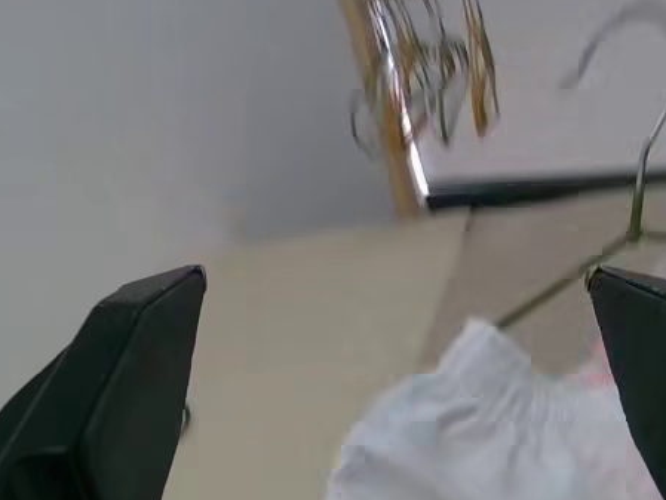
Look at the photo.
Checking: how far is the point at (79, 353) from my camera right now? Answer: ~70 millimetres
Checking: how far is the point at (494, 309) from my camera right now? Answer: ~529 millimetres
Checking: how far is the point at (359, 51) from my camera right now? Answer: ~759 millimetres
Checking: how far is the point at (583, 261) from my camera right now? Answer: ~551 millimetres
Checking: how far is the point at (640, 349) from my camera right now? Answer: ~88 millimetres
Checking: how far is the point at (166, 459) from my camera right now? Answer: ~82 millimetres
